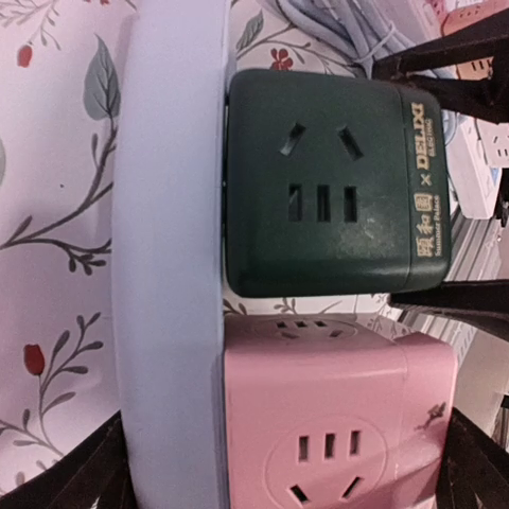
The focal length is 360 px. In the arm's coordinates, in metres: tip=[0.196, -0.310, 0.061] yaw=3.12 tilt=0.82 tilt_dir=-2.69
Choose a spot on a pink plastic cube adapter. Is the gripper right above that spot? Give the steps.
Pink plastic cube adapter: at (338, 408)
Where the gripper would land: (286, 436)
Error right in the picture ≈ -0.002 m
Error up in the picture ≈ 0.018 m
Picture right, in the arm's axes = (cos(yaw), sin(yaw)) = (cos(3.12), sin(3.12)) = (-1.000, 0.022)
Picture up, in the arm's axes = (-sin(yaw), cos(yaw)) = (-0.022, -1.000)
Move = error right × picture right + error up × picture up = -0.002 × (-1.000, 0.022) + 0.018 × (-0.022, -1.000) = (0.002, -0.018) m
Goal = tip + move = (0.196, -0.310) + (0.002, -0.018) = (0.198, -0.328) m
Distance to move = √(0.002² + (-0.018)²) = 0.018 m
Lined up (within 0.02 m)? 0.018 < 0.02, so yes
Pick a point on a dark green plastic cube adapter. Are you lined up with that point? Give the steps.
Dark green plastic cube adapter: at (338, 185)
Where the gripper would land: (286, 436)
Error right in the picture ≈ 0.003 m
Error up in the picture ≈ 0.067 m
Picture right, in the arm's axes = (cos(yaw), sin(yaw)) = (cos(3.12), sin(3.12)) = (-1.000, 0.022)
Picture up, in the arm's axes = (-sin(yaw), cos(yaw)) = (-0.022, -1.000)
Move = error right × picture right + error up × picture up = 0.003 × (-1.000, 0.022) + 0.067 × (-0.022, -1.000) = (-0.004, -0.067) m
Goal = tip + move = (0.196, -0.310) + (-0.004, -0.067) = (0.192, -0.377) m
Distance to move = √((-0.004)² + (-0.067)²) = 0.067 m
Lined up (within 0.02 m)? 0.067 ≥ 0.02, so no
